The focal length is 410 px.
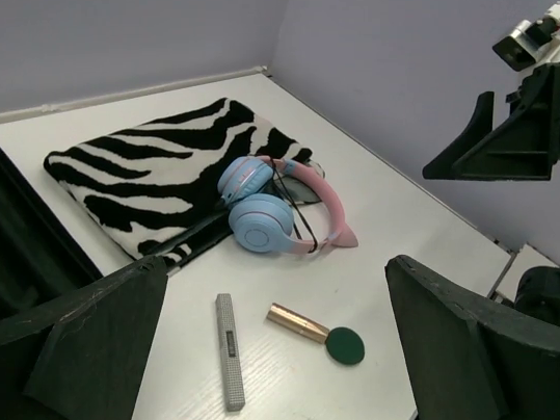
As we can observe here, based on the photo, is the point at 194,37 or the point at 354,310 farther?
the point at 194,37

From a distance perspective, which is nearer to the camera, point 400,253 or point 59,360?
point 59,360

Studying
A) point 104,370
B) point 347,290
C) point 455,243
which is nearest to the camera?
point 104,370

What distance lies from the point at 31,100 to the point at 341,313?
0.60 metres

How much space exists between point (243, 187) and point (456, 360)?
0.49 metres

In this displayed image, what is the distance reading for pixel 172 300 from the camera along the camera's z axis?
1.604 ft

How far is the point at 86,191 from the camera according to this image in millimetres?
539

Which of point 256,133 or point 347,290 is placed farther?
point 256,133

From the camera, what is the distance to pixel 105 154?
0.59 metres

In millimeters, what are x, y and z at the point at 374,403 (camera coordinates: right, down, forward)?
(110, 226, 467)

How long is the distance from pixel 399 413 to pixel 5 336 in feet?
1.59

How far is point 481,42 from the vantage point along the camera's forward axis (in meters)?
0.71

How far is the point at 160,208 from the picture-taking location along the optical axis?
55.7cm

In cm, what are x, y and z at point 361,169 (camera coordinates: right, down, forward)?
(16.4, -8.0, 81.8)

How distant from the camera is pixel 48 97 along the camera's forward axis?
0.69 meters

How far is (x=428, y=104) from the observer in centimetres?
81.6

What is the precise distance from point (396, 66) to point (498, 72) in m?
0.20

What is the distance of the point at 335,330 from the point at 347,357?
3.7cm

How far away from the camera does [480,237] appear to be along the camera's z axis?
30.38 inches

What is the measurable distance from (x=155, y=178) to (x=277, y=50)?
57.7 cm

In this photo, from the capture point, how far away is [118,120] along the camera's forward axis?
0.70 meters

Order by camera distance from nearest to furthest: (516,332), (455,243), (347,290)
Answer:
(516,332) → (347,290) → (455,243)

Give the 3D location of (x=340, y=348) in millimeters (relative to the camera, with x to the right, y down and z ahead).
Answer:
(75, 173, 503)
